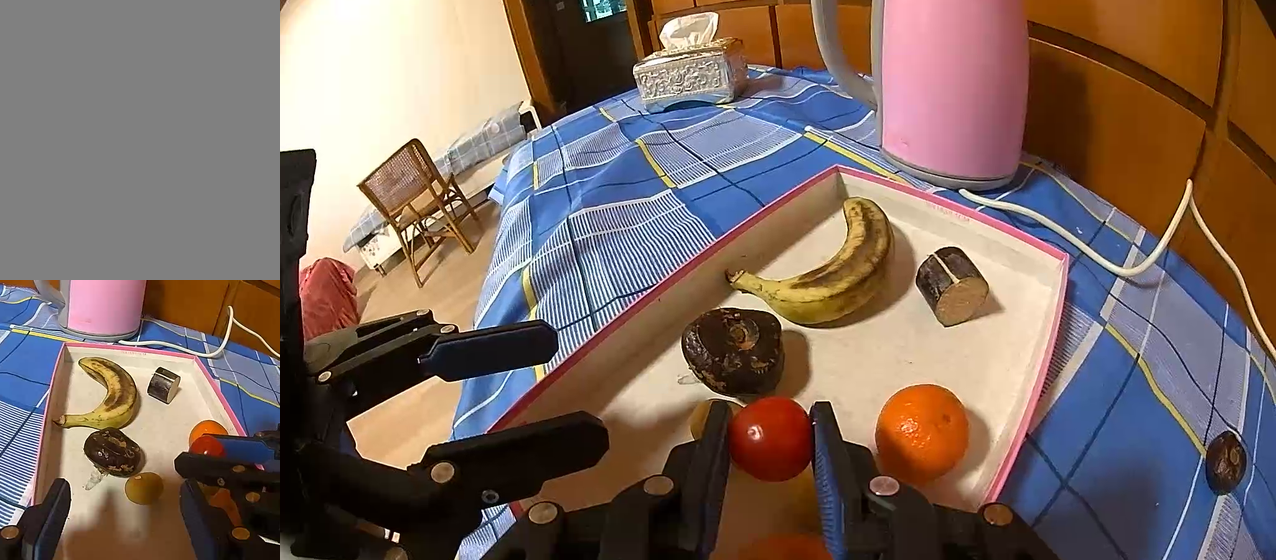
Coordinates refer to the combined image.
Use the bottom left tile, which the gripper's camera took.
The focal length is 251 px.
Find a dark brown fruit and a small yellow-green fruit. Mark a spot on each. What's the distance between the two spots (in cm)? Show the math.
Dark brown fruit: pixel (112, 452), depth ≈ 18.3 cm
Small yellow-green fruit: pixel (143, 488), depth ≈ 17.8 cm
Gap in the image plane ≈ 3.5 cm
Depth gap = 18.3 - 17.8 = 0.5 cm
Straight-line distance = sqrt(gap in the image plane^2 + depth gap^2) = sqrt(3.5^2 + 0.5^2) = 3.5 cm
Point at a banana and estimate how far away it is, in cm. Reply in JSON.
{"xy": [113, 394], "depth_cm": 25.3}
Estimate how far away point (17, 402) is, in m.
0.259
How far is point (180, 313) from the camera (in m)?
0.524
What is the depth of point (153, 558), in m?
0.158
